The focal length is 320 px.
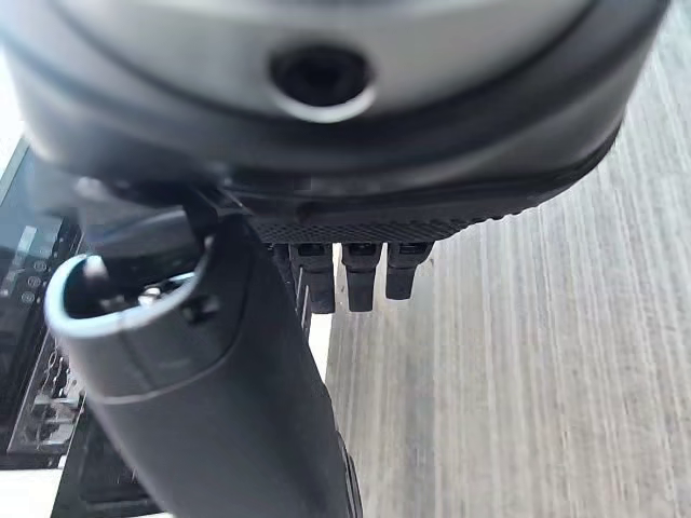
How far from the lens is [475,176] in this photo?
6.1 cm

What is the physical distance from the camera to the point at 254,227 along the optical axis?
71mm

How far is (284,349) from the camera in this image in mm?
66

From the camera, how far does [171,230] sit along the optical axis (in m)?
0.051

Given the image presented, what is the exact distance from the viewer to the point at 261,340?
6.0cm

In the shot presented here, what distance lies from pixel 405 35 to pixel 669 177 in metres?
0.690

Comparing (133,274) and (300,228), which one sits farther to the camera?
(300,228)

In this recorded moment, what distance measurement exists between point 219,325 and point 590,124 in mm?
72

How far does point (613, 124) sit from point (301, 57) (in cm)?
5.8

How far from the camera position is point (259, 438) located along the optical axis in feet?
0.201

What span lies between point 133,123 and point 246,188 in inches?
0.68

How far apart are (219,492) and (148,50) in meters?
0.071

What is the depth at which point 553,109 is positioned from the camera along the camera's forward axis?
52 millimetres

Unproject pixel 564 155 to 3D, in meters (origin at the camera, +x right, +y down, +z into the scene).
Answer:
(0.040, -0.021, 0.060)

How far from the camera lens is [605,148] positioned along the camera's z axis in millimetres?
66

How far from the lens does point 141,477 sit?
5.6cm

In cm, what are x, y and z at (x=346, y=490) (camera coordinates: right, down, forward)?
(0.0, 6.6, 9.8)

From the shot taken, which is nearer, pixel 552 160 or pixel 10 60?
pixel 10 60

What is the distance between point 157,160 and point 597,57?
0.066m

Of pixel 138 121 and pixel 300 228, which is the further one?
pixel 300 228

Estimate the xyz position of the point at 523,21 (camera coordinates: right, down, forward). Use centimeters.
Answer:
(2.2, -3.1, 4.1)
